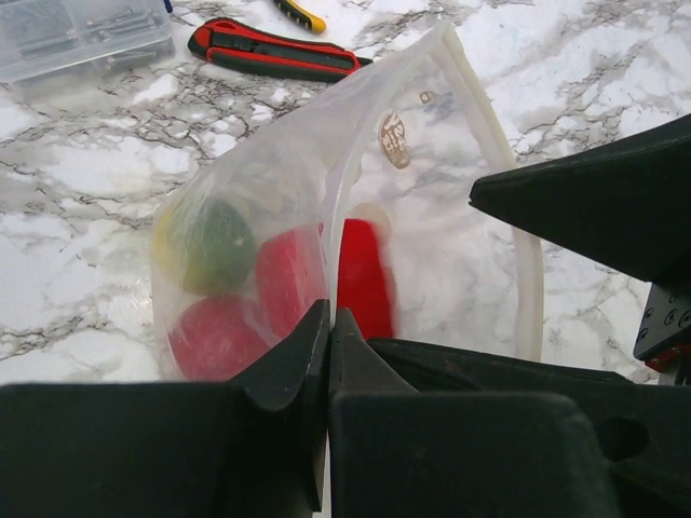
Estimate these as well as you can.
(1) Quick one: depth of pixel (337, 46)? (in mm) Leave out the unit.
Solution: 372
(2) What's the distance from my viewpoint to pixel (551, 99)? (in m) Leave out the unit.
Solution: 0.419
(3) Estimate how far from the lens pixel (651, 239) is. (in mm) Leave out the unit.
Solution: 151
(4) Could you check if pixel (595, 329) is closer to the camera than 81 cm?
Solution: Yes.
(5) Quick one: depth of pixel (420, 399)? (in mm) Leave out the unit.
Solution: 32
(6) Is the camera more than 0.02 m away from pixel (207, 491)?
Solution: Yes.
